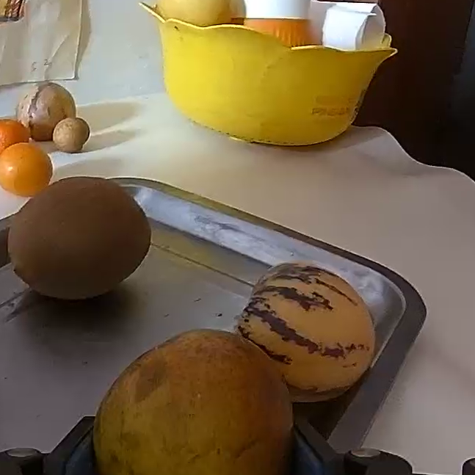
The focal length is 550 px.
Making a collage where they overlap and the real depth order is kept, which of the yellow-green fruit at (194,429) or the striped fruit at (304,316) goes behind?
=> The striped fruit.
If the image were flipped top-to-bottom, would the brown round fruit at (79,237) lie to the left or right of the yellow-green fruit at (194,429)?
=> Left.
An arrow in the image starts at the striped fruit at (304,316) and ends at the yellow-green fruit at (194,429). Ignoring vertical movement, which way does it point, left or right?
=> Left.
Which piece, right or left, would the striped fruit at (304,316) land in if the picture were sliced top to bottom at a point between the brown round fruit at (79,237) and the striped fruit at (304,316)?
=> Right.
